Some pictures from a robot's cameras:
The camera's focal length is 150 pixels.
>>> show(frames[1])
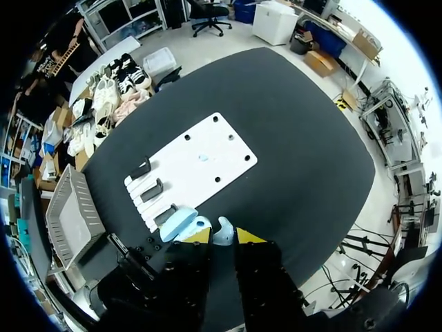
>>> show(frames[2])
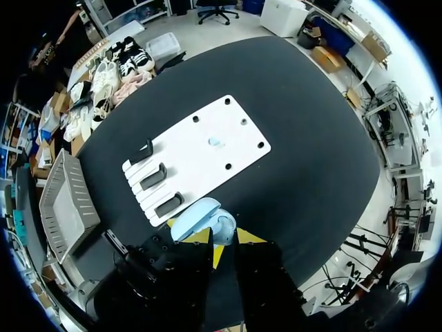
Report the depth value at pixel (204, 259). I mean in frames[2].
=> 7.3 cm.
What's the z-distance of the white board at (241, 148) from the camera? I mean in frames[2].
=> 29.0 cm.
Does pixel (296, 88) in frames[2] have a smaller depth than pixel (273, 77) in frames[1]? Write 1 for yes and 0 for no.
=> 1
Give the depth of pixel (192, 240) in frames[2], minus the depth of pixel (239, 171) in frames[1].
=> -23.0 cm.
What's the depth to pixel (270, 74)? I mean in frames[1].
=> 38.1 cm.
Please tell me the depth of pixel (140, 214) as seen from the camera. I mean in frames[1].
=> 30.6 cm.
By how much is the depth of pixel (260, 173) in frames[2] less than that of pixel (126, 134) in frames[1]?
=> 4.8 cm.
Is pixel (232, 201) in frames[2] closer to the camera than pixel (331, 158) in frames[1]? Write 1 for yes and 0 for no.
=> 1
